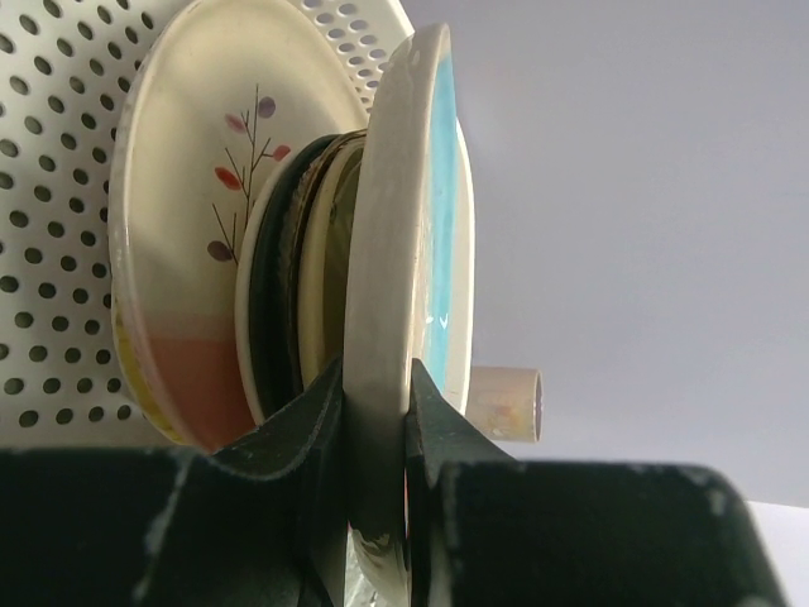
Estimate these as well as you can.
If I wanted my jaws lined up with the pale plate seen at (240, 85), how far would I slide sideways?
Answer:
5.7 centimeters left
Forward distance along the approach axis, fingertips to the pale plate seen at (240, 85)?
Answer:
Roughly 10.1 centimeters
